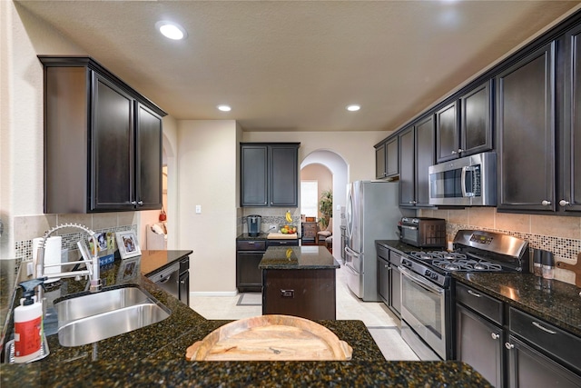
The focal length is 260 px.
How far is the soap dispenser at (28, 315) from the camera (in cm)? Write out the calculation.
Endpoints: (28, 280), (28, 361)
Actual size ≈ 26.9 cm
Size in the image = 361 − 280 = 81 px
Depth = focal length × actual size ÷ size in the image = 260 × 26.9 ÷ 81 = 86.3 cm
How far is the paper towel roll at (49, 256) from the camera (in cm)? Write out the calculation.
Endpoints: (49, 237), (49, 283)
Actual size ≈ 29.4 cm
Size in the image = 283 − 237 = 46 px
Depth = focal length × actual size ÷ size in the image = 260 × 29.4 ÷ 46 = 166.2 cm
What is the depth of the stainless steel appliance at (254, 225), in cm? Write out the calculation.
Endpoints: (253, 214), (253, 236)
Actual size ≈ 35.4 cm
Size in the image = 236 − 214 = 22 px
Depth = focal length × actual size ÷ size in the image = 260 × 35.4 ÷ 22 = 418.4 cm
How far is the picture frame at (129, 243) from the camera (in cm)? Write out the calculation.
Endpoints: (124, 230), (131, 258)
Actual size ≈ 26.6 cm
Size in the image = √((131 − 124)² + (258 − 230)²) = 29 px
Depth = focal length × actual size ÷ size in the image = 260 × 26.6 ÷ 29 = 238.5 cm
